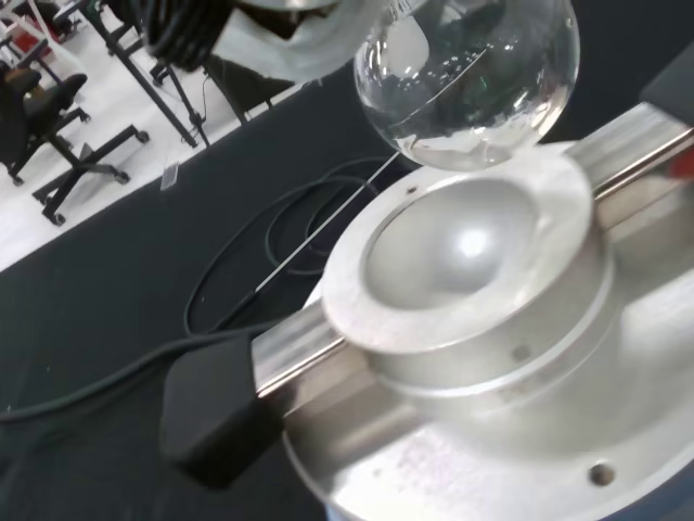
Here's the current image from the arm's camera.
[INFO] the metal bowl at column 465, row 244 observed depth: 185 millimeters
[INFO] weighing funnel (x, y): No weighing funnel in this image
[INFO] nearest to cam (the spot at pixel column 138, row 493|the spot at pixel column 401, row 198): The spot at pixel column 401, row 198
